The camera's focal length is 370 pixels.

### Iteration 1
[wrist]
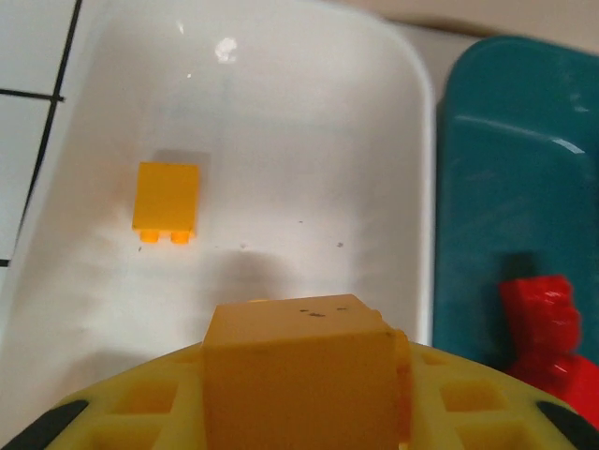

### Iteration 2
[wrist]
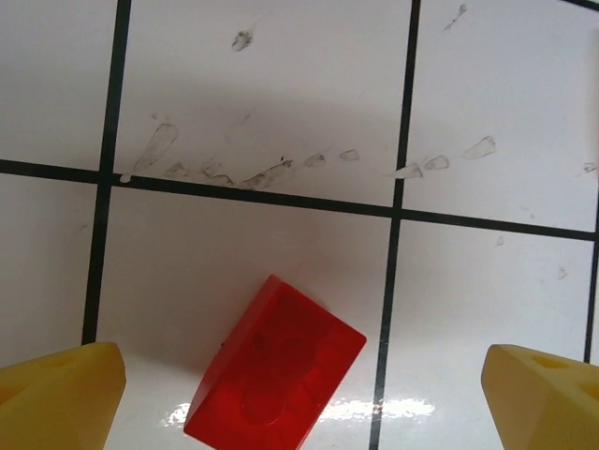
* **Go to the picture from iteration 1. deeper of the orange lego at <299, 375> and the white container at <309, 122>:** The white container
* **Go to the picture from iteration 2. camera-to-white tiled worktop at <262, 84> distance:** 12.5 centimetres
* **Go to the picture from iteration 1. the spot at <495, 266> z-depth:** 23.5 centimetres
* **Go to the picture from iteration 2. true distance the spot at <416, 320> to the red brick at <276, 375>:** 6.2 centimetres
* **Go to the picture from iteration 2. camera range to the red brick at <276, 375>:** 10.5 centimetres
